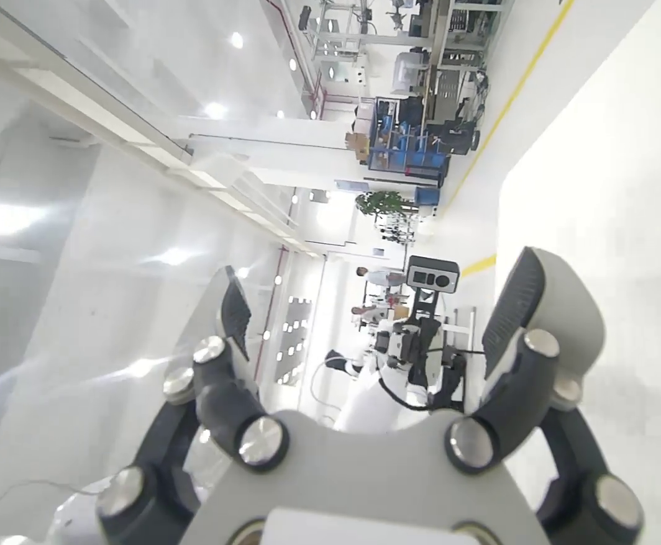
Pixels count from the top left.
The z-distance from the camera to the surface at [76, 435] is 4.1 meters.
The surface at [467, 150] lies at roughly 3.3 meters from the camera.
Straight-line distance, the surface at [276, 487] to the surface at [467, 150]: 4.1 meters.
Comparing how far the surface at [276, 487] and the surface at [182, 30] are from the camera, the nearer is the surface at [276, 487].
The surface at [302, 248] and the surface at [76, 435] are 5.2 meters apart.
Of the surface at [453, 148] and the surface at [510, 504], the one farther from the camera is the surface at [453, 148].
